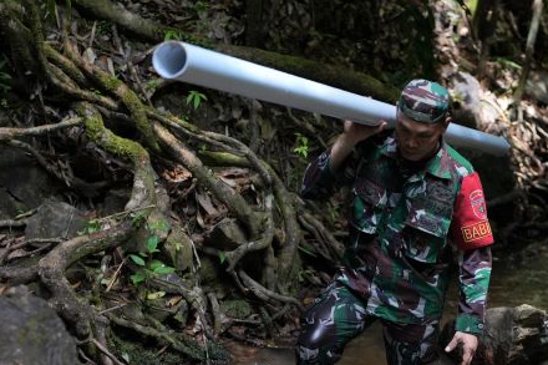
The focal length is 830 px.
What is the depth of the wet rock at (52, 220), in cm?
450.0
